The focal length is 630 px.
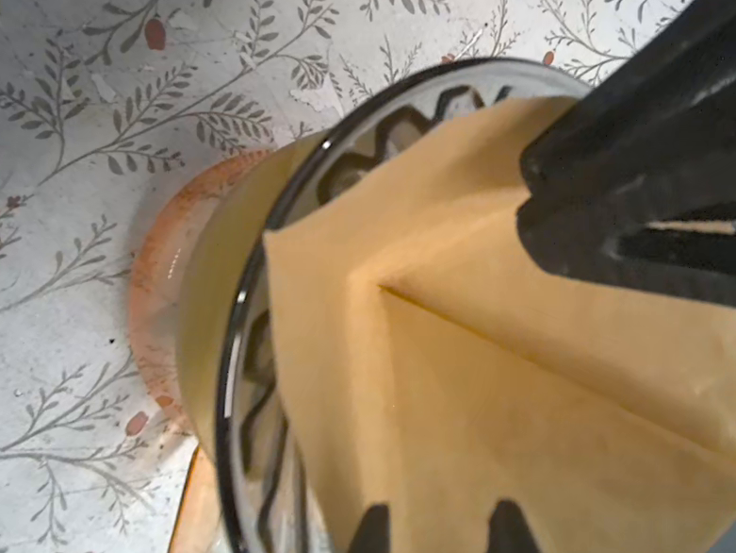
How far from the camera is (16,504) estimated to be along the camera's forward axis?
232mm

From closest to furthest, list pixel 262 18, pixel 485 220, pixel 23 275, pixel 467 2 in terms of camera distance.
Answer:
pixel 485 220 < pixel 23 275 < pixel 262 18 < pixel 467 2

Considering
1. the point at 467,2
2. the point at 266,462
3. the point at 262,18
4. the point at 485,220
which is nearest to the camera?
the point at 266,462

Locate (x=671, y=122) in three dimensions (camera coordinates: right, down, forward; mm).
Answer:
(42, -20, 82)

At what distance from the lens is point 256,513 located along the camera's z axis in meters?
0.10

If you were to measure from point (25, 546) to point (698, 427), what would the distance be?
0.21 metres

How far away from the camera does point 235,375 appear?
0.323 ft

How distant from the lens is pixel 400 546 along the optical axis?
0.12 m

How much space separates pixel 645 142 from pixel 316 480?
0.07m

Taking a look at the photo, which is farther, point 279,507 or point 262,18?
point 262,18

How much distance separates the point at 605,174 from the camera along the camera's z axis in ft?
0.30

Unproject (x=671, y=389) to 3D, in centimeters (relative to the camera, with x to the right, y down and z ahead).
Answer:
(6.6, 2.2, 13.5)

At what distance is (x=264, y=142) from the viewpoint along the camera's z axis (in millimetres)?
255

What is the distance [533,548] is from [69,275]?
19.4 centimetres

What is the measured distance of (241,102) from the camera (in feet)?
0.82

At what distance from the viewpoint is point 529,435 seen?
139 mm

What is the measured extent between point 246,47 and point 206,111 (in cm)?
2.9

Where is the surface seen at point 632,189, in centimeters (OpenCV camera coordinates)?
(3.8, -1.2, 8.7)

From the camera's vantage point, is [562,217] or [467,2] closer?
[562,217]

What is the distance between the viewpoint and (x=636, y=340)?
0.448 feet

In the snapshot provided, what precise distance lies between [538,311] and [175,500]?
16.6 centimetres

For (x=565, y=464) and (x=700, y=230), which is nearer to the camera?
(x=700, y=230)
